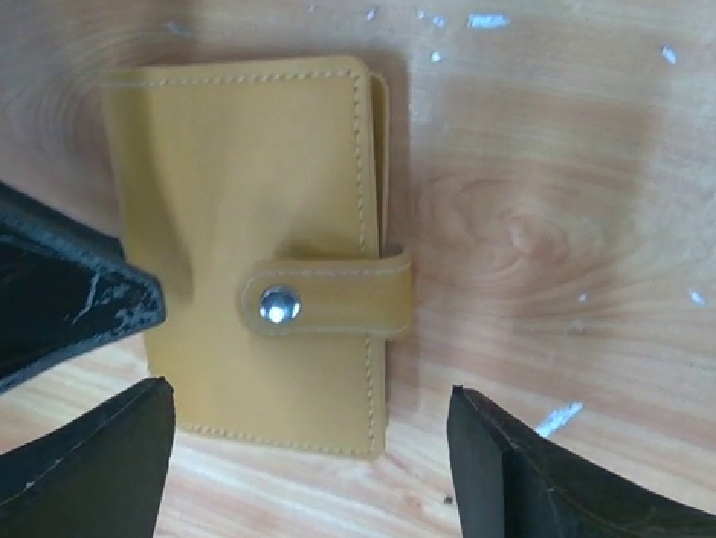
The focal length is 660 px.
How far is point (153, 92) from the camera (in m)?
0.157
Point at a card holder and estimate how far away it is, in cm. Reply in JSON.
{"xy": [248, 141], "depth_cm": 15.4}
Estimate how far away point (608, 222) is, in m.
0.151
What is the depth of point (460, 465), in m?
0.132
